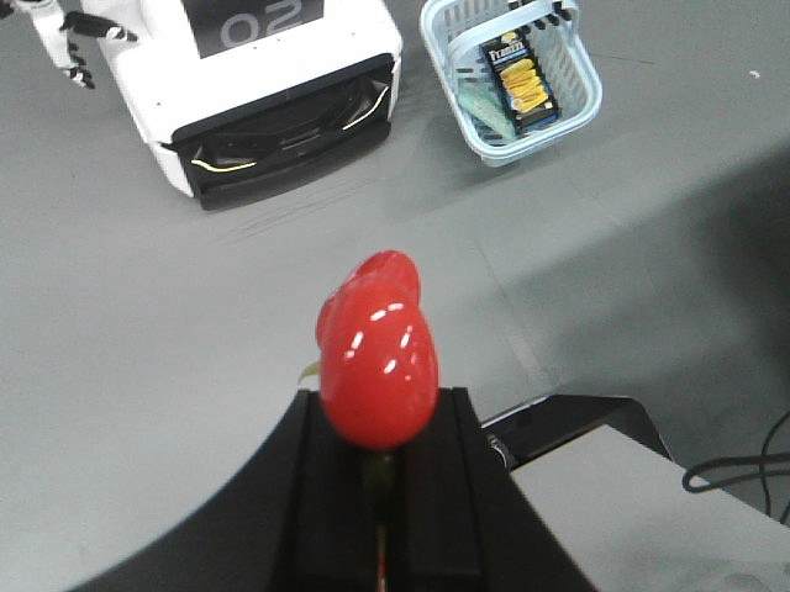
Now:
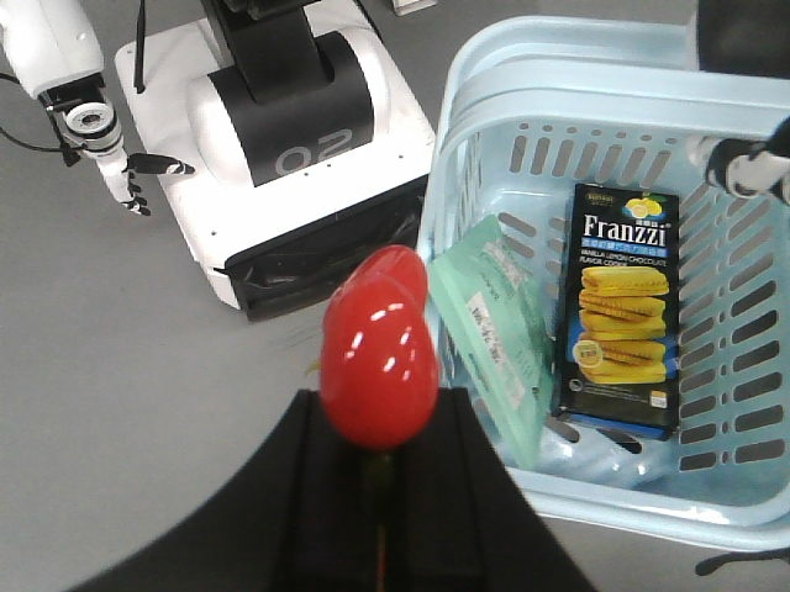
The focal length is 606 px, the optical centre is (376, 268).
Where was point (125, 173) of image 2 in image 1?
[62, 32]
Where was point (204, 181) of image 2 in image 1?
[148, 50]
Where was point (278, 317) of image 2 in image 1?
[233, 209]
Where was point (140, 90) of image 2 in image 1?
out of view
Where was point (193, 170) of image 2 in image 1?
[135, 38]
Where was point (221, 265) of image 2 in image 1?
[168, 139]
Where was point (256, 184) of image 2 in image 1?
[202, 55]
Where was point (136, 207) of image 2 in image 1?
[79, 77]
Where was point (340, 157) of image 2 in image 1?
[290, 32]
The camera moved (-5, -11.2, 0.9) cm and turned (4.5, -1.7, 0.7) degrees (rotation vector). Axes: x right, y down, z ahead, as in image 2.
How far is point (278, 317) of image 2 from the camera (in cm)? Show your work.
Match in image 1: (233, 209)
Lens distortion: small
Without the rotation = (233, 209) rotated by (-4.5, 1.7, -0.7) degrees = (252, 259)
Disparity in y = 259 - 317 = -58 px
Pixels from centre = 259 - 268 = -9 px
Depth = (focal length · move down - pixels from centre · move ahead) / disparity = (606 · (-11.2) - (-9) · 0.9) / (-58) = (-6787.2 - (-8.1)) / (-58) = -6779.1 / (-58) = 116.9 cm
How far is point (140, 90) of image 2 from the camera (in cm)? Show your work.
Match in image 1: out of view, so can't triangulate
Depth by eye ≈ 98.7 cm
